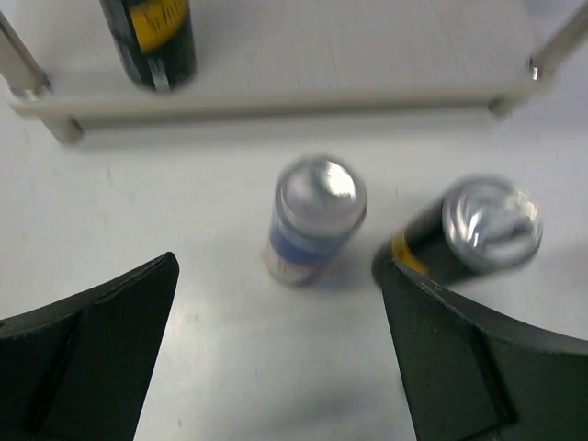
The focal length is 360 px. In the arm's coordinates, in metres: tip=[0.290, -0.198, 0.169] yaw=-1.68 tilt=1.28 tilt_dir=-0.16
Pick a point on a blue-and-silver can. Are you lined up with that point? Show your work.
Blue-and-silver can: at (322, 197)
Going straight down, the gripper lands at: (255, 318)
Offset right in the picture ≈ 0.024 m
Offset up in the picture ≈ 0.043 m
Picture right, in the arm's axes = (cos(yaw), sin(yaw)) = (cos(-1.68), sin(-1.68)) = (-0.109, -0.994)
Picture up, in the arm's axes = (-sin(yaw), cos(yaw)) = (0.994, -0.109)
Move = offset right × picture right + offset up × picture up = 0.024 × (-0.109, -0.994) + 0.043 × (0.994, -0.109) = (0.040, -0.029) m
Goal = tip + move = (0.290, -0.198) + (0.040, -0.029) = (0.330, -0.227) m
Length of the move = √(0.040² + (-0.029)²) = 0.049 m
Lined up (within 0.02 m)? 0.049 ≥ 0.02, so no
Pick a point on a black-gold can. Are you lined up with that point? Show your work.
Black-gold can: at (482, 229)
Going straight down, the gripper lands at: (255, 318)
Offset right in the picture ≈ 0.107 m
Offset up in the picture ≈ 0.027 m
Picture right, in the arm's axes = (cos(yaw), sin(yaw)) = (cos(-1.68), sin(-1.68)) = (-0.109, -0.994)
Picture up, in the arm's axes = (-sin(yaw), cos(yaw)) = (0.994, -0.109)
Move = offset right × picture right + offset up × picture up = 0.107 × (-0.109, -0.994) + 0.027 × (0.994, -0.109) = (0.015, -0.109) m
Goal = tip + move = (0.290, -0.198) + (0.015, -0.109) = (0.305, -0.307) m
Length of the move = √(0.015² + (-0.109)²) = 0.110 m
Lined up (within 0.02 m)? 0.110 ≥ 0.02, so no
